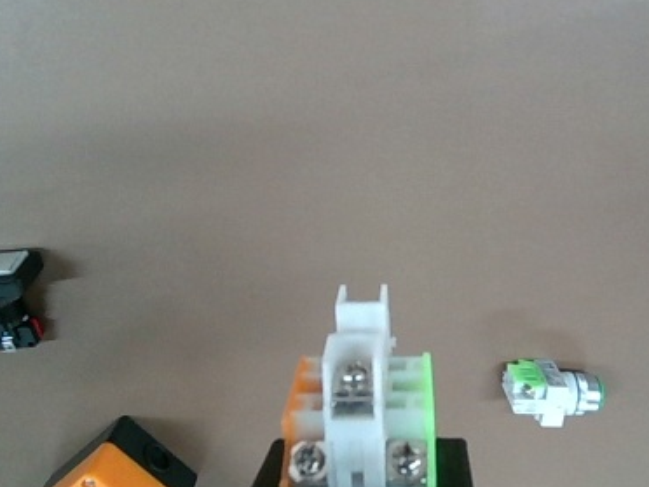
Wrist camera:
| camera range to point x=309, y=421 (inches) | 5.9 |
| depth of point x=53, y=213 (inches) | 17.1 |
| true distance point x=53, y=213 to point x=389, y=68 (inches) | 8.8 |
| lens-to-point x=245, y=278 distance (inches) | 17.4 |
